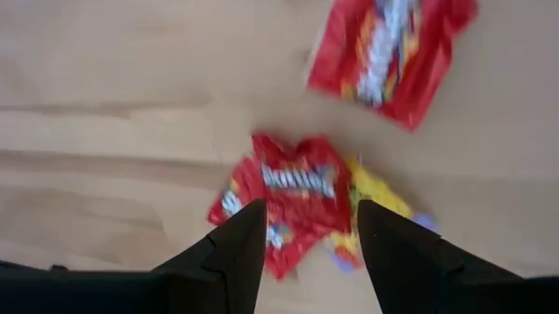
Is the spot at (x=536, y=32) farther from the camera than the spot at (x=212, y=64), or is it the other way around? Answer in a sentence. Comparing how far the spot at (x=536, y=32) and the spot at (x=212, y=64) are from the camera, the farther is the spot at (x=212, y=64).
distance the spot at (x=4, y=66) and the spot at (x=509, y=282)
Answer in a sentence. The distance separating the spot at (x=4, y=66) and the spot at (x=509, y=282) is roughly 36.8 cm.
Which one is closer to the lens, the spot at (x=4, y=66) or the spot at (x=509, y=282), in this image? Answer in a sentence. Weighing the spot at (x=4, y=66) against the spot at (x=509, y=282) for camera distance, the nearer is the spot at (x=509, y=282).
